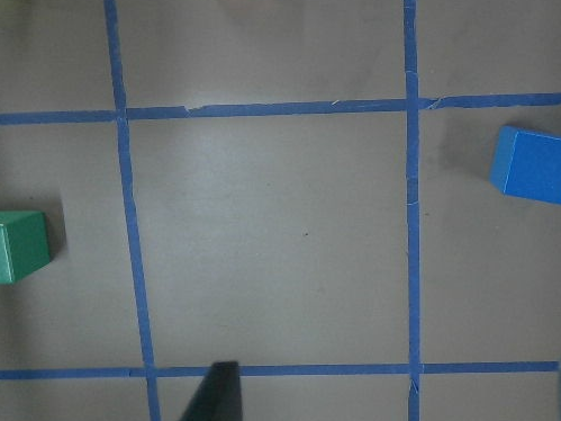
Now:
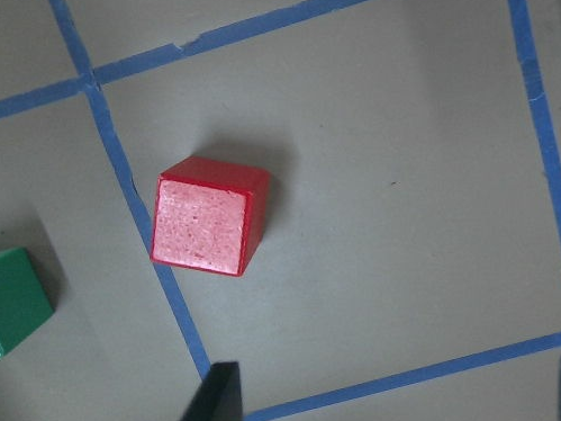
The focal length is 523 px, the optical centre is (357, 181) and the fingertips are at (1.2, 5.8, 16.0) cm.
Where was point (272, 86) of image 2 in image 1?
[242, 150]
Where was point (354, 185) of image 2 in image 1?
[280, 229]
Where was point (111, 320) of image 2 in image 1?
[89, 277]
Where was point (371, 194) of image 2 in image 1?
[290, 238]
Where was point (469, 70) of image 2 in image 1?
[373, 174]
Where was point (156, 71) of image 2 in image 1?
[168, 121]
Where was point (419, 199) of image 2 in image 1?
[321, 250]
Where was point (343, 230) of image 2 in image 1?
[265, 257]
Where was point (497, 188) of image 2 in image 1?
[374, 255]
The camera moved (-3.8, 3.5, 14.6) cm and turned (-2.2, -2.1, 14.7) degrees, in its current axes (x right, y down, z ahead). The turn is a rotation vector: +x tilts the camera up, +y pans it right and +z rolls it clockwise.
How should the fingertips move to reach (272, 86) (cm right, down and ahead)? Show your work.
Same point in image 1: (242, 150)
Lens distortion: small
Without the rotation = (242, 150) rotated by (2.2, 2.1, -14.7) degrees = (255, 158)
Shift in y = 158 - 86 = 72 px
Pixels from centre = 158 - 181 = -23 px
Depth = (focal length * move down - pixels from centre * move ahead) / shift = (523 * 3.5 - (-23) * 14.6) / 72 = (1830.5 - (-335.8)) / 72 = 2166.3 / 72 = 30.1 cm
Right of the camera = (x - centre x) * depth / focal length = (272 - 357) * 30.1 / 523 = -4.9 cm
Down from the camera = (y - centre y) * depth / focal length = (86 - 181) * 30.1 / 523 = -5.5 cm
Offset = (right, down, depth) - fingertips = (-4.9, -5.5, 30.1) - (1.2, 5.8, 16.0) = (-6.1, -11.3, 14.1) cm
Between the fingers? no
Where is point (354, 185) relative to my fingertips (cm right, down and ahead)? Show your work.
Same point in image 1: (280, 229)
Lens distortion: small
Without the rotation = (280, 229) rotated by (2.2, 2.1, -14.7) degrees = (312, 224)
Shift in x = 312 - 354 = -42 px
Pixels from centre = 312 - 357 = -45 px
Depth = (focal length * move right - pixels from centre * move ahead) / shift = (523 * (-3.8) - (-45) * 14.6) / (-42) = (-1987.4 - (-657)) / (-42) = -1330.4 / (-42) = 31.7 cm
Right of the camera = (x - centre x) * depth / focal length = (354 - 357) * 31.7 / 523 = -0.2 cm
Down from the camera = (y - centre y) * depth / focal length = (185 - 181) * 31.7 / 523 = 0.2 cm
Offset = (right, down, depth) - fingertips = (-0.2, 0.2, 31.7) - (1.2, 5.8, 16.0) = (-1.4, -5.6, 15.7) cm
Between the fingers? no
